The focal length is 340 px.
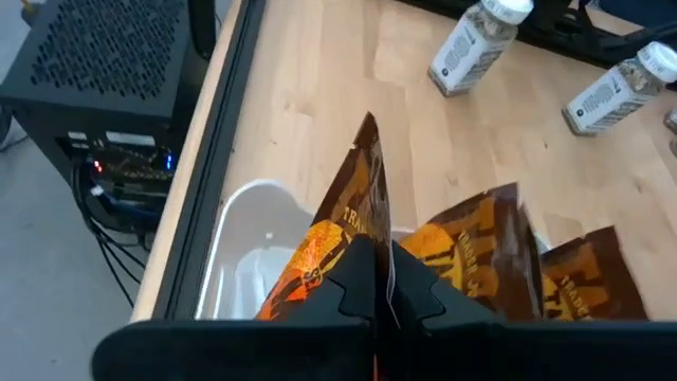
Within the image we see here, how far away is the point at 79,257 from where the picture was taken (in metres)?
0.920

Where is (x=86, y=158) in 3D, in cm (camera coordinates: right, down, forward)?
(-49.6, -7.0, 66.0)

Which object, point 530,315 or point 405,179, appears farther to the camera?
point 405,179

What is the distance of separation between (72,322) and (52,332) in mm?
43

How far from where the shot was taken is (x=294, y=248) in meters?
0.236

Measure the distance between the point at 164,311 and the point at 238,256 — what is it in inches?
1.96

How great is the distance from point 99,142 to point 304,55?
0.492 m

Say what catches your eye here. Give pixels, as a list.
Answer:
- dark brown packet (344, 238)

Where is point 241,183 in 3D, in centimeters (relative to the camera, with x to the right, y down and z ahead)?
(-7.4, -0.8, 25.5)

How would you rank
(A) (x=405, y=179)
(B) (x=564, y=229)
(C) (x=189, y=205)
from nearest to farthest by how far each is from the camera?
(C) (x=189, y=205) → (A) (x=405, y=179) → (B) (x=564, y=229)

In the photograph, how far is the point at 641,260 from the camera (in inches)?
13.64

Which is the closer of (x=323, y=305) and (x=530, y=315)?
(x=323, y=305)

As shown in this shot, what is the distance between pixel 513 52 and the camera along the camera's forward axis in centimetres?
46.7

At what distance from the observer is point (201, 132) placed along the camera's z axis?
253mm

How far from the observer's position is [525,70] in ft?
1.486

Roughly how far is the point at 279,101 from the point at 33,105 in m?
0.486

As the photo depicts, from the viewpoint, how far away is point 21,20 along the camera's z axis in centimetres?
119.5

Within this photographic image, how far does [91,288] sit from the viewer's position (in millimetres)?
896
